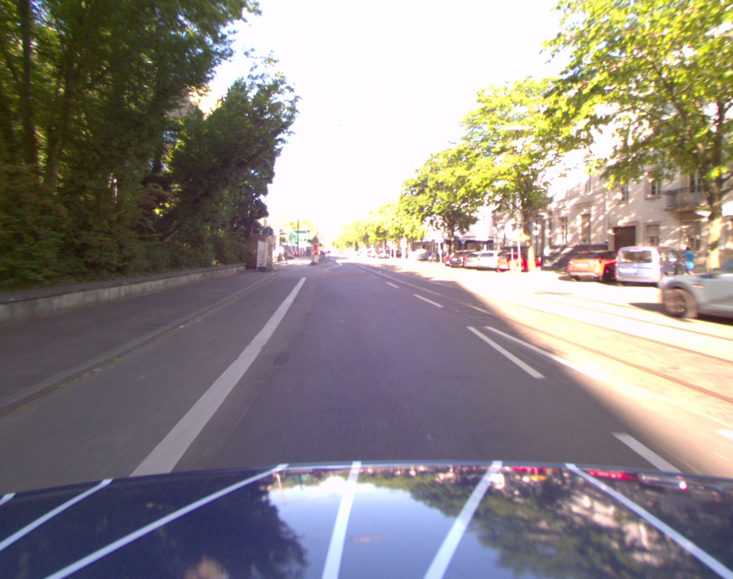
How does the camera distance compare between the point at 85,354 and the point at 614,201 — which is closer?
the point at 85,354

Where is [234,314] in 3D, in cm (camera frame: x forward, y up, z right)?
(1099, -62, -351)

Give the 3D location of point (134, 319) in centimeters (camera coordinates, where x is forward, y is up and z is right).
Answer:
(942, -64, -529)

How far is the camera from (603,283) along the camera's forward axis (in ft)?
67.2

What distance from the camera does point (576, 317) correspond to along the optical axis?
34.6 ft

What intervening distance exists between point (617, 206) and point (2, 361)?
3073 centimetres

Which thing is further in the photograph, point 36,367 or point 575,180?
point 575,180

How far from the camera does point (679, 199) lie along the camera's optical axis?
22.2 m

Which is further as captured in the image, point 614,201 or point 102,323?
point 614,201

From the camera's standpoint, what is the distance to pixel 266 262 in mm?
29353

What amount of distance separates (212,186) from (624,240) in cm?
2526

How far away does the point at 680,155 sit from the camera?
1792cm

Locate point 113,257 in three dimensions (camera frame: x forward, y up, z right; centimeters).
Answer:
(1122, 92, -696)

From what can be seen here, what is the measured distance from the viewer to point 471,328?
28.6 feet

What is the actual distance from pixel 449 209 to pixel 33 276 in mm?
35571

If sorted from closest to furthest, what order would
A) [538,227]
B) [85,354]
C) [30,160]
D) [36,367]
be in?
[36,367] < [85,354] < [30,160] < [538,227]

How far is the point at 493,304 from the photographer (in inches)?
500

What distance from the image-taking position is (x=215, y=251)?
75.3 ft

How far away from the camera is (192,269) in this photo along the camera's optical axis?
59.0 feet

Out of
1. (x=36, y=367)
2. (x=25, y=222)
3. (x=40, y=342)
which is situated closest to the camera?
(x=36, y=367)

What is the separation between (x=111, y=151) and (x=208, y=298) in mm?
5528

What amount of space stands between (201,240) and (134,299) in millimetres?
7679

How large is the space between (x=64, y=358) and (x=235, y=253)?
19.0 meters
